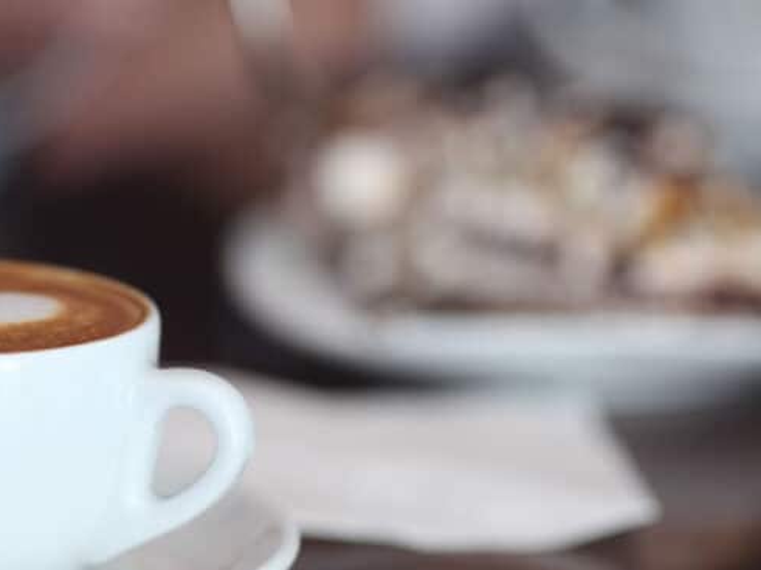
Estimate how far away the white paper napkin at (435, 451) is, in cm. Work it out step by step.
Edge pixels: (157, 464), (654, 495)
True size ≈ 12.2 cm
Size in the image = √((654 − 157)² + (495 − 464)²) = 498 px
Focal length ≈ 3130 px
Distance = focal length × true size / size in the image = 3130 × 12.2 / 498 = 76.7 cm
